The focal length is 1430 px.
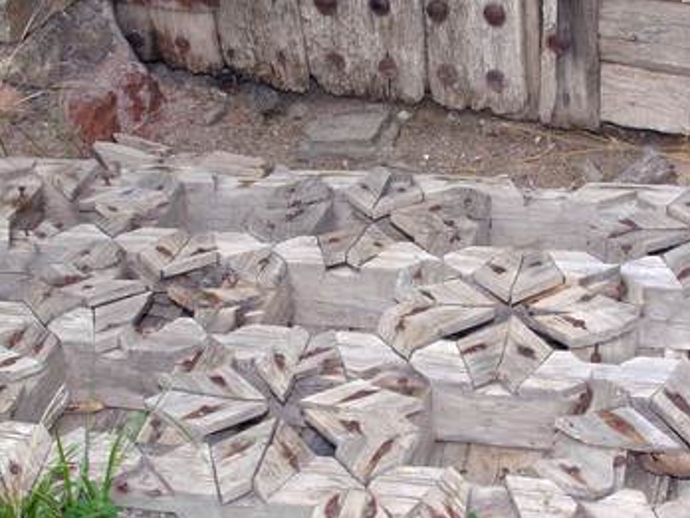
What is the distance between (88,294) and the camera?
10.6ft

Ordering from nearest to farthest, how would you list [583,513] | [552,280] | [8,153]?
[583,513], [552,280], [8,153]

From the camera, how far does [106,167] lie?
389 centimetres

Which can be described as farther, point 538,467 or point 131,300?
point 131,300

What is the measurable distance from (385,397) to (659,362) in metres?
0.56

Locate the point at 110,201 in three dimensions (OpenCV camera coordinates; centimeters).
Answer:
(-58, -14, 361)

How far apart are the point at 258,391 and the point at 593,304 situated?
0.73 m

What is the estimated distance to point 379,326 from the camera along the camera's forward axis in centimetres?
304

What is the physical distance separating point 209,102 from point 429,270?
1.48 metres

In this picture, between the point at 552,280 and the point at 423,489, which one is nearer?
the point at 423,489

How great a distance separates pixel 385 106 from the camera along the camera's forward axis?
14.2 ft

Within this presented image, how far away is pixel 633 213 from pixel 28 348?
4.61 ft

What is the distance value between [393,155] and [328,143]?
201mm

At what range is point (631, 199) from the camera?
134 inches

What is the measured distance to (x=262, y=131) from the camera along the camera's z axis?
4371 millimetres

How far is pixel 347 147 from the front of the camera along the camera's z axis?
4.23 meters

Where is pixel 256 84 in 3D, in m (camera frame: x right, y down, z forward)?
(-0.27, -0.54, 4.48)

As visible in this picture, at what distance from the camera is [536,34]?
4.01m

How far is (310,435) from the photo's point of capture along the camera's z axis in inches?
113

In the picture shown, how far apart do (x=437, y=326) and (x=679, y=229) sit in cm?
67

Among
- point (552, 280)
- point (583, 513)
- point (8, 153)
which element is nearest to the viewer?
point (583, 513)

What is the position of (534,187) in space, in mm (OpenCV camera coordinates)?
(509, -192, 3816)
